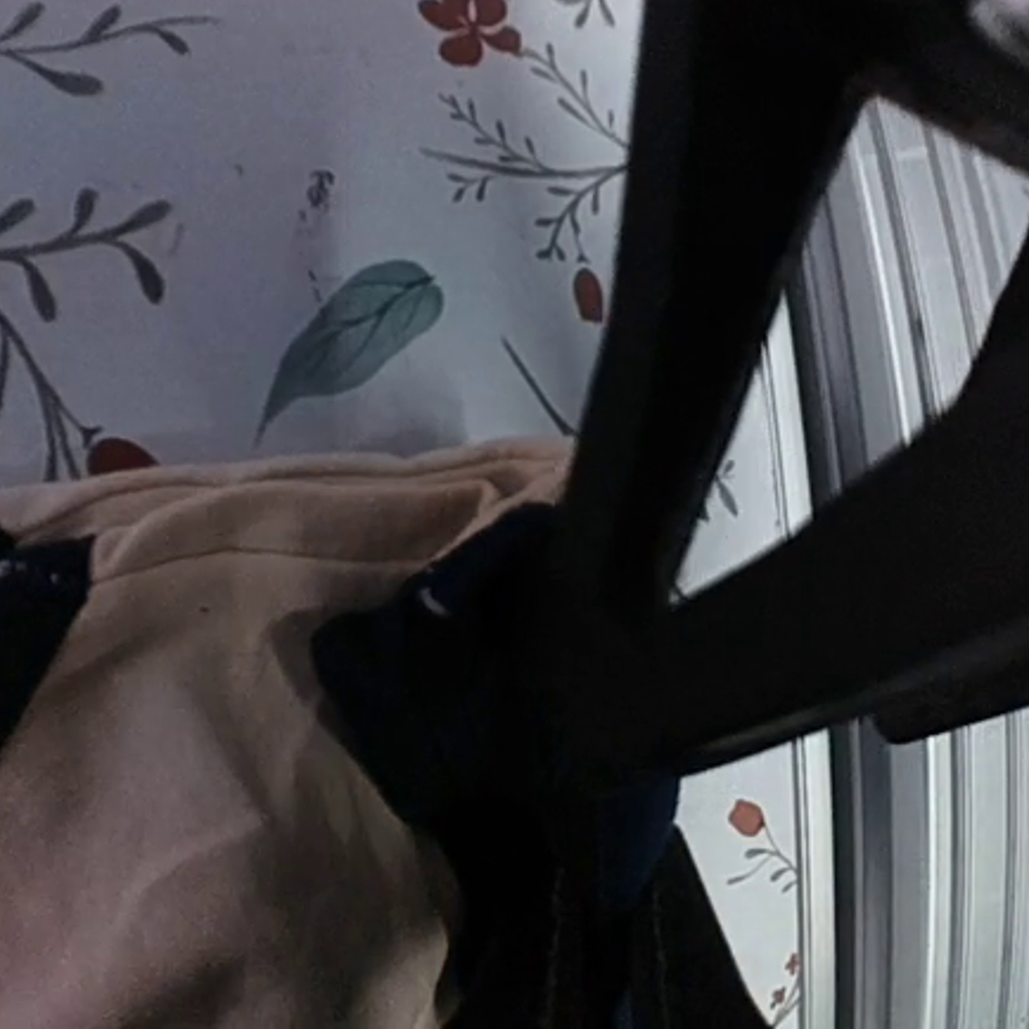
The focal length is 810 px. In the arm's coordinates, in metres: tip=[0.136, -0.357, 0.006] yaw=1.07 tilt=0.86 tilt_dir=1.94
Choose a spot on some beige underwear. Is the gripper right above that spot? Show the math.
Beige underwear: pixel (162, 793)
Spot straight below the gripper: (565, 839)
Error right in the image ≈ -0.053 m
Error up in the image ≈ 0.014 m
Image right, in the arm's axes = (cos(yaw), sin(yaw)) = (cos(1.07), sin(1.07)) = (0.480, 0.877)
Image up, in the arm's axes = (-sin(yaw), cos(yaw)) = (-0.877, 0.480)
Move = error right × image right + error up × image up = -0.053 × (0.480, 0.877) + 0.014 × (-0.877, 0.480) = (-0.038, -0.040) m
New position = tip + move = (0.136, -0.357) + (-0.038, -0.040) = (0.098, -0.397) m
Length of the move = √((-0.038)² + (-0.040)²) = 0.055 m
Lined up (within 0.02 m)? 0.055 ≥ 0.02, so no
